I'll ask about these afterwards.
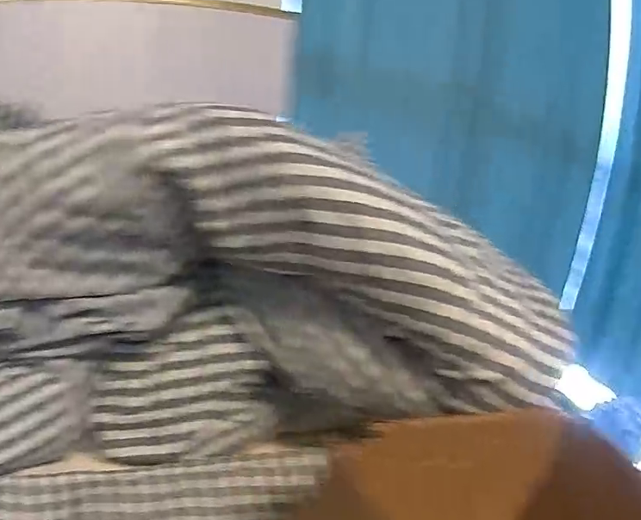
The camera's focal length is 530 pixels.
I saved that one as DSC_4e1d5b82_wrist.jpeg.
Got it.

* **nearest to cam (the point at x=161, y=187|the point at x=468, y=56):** point at x=161, y=187
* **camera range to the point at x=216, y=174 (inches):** 16.1
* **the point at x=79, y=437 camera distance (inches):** 17.8
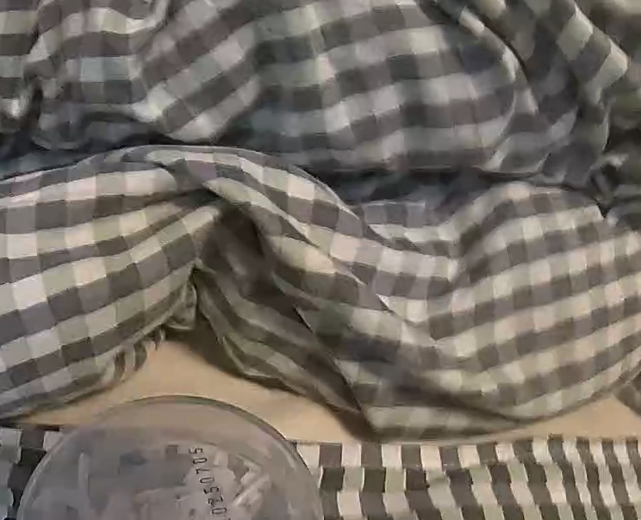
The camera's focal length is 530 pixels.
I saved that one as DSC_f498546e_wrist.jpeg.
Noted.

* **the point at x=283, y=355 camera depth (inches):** 8.2
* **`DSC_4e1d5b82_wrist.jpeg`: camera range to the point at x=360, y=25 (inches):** 58.1
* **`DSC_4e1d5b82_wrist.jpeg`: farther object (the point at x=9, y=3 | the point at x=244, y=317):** point at x=9, y=3
